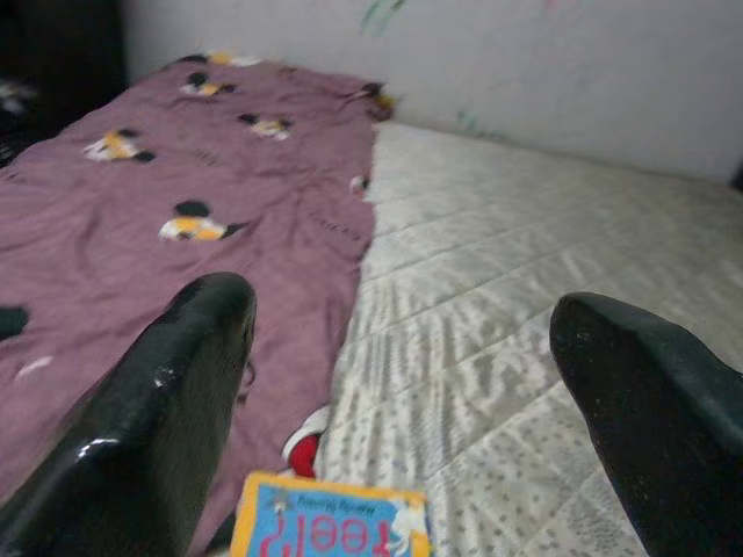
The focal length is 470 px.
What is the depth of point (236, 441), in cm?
42.1
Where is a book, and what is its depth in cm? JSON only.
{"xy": [290, 516], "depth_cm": 38.7}
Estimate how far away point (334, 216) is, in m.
0.81
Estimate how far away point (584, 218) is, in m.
1.04
